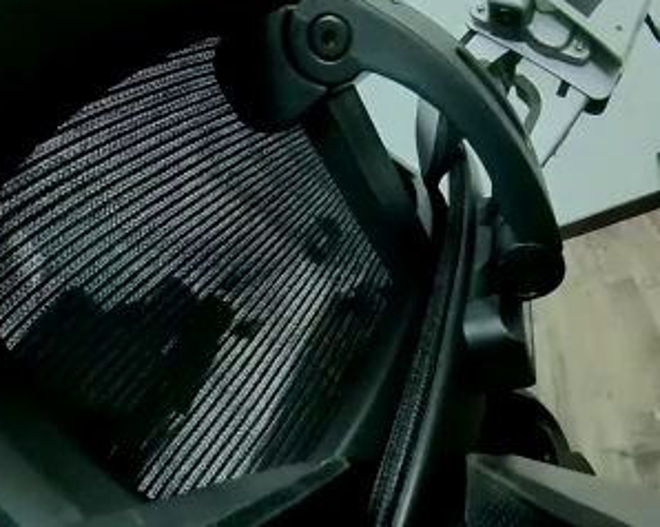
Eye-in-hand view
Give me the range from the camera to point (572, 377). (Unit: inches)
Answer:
36.1
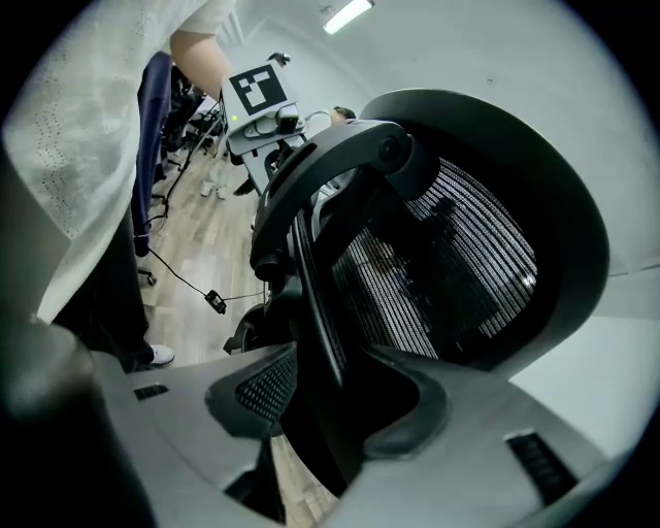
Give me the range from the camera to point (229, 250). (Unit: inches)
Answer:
50.0
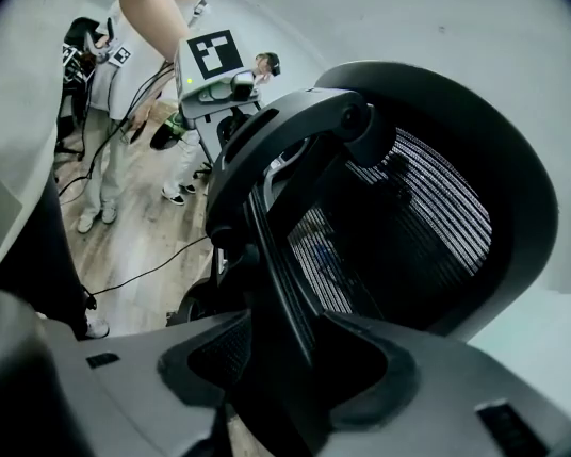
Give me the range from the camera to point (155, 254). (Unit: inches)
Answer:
38.1
